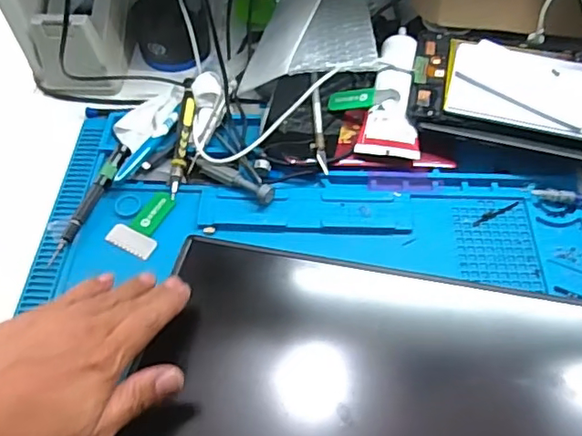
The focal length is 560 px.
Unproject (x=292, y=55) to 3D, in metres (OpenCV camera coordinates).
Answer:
(0.001, -0.153, 0.527)

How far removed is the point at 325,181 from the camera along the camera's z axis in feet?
1.709

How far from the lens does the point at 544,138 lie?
498mm

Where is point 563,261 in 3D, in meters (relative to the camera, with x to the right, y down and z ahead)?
(0.229, 0.036, 0.470)

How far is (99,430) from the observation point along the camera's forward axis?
0.342 metres

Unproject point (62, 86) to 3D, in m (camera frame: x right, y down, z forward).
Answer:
(-0.247, -0.143, 0.606)

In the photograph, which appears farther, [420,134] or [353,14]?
[353,14]

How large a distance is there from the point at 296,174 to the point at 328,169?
31 mm

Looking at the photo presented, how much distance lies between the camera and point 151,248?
1.609 ft

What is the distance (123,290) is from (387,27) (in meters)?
0.387

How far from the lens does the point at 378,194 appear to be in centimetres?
51.0

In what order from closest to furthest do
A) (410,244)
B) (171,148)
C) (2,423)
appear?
(2,423) → (410,244) → (171,148)

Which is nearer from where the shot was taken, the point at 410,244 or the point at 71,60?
the point at 410,244

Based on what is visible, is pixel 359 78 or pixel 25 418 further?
pixel 359 78

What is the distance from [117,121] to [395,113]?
10.81 inches

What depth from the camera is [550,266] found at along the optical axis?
46.6cm

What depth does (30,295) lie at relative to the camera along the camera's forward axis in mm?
466

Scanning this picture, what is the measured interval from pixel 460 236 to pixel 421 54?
7.66 inches

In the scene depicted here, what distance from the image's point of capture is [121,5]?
0.613m

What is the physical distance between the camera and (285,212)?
498mm

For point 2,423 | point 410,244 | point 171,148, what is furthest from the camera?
point 171,148

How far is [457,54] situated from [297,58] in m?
0.156

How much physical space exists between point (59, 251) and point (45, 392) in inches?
7.37
